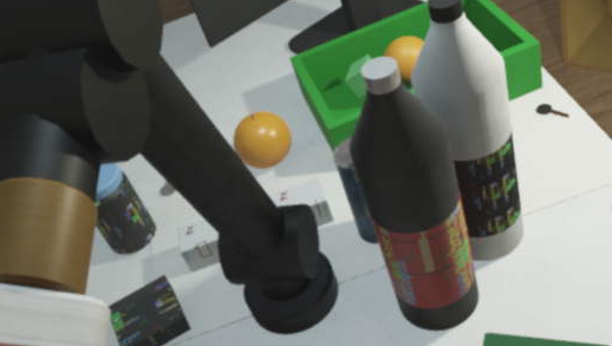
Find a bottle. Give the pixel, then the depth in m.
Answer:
(414,201), 0.627 m

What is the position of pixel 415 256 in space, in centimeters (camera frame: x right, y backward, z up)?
(10.3, -67.7, -7.9)

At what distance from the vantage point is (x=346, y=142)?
0.805m

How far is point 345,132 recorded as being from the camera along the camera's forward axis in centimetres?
93.8

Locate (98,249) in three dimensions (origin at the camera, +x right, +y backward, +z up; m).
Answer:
(-0.288, -1.000, -0.107)

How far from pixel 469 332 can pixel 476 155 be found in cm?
18.8

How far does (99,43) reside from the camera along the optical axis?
1.400 feet

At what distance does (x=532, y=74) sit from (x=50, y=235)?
0.745 m

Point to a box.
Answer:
[148, 319]

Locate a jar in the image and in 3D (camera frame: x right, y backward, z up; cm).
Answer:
(122, 213), at (-23.6, -92.3, -5.1)

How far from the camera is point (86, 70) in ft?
1.395

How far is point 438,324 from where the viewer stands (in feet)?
2.452

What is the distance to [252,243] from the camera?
27.72 inches

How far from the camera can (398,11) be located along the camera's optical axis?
1.218m

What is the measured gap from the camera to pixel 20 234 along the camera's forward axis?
0.387m
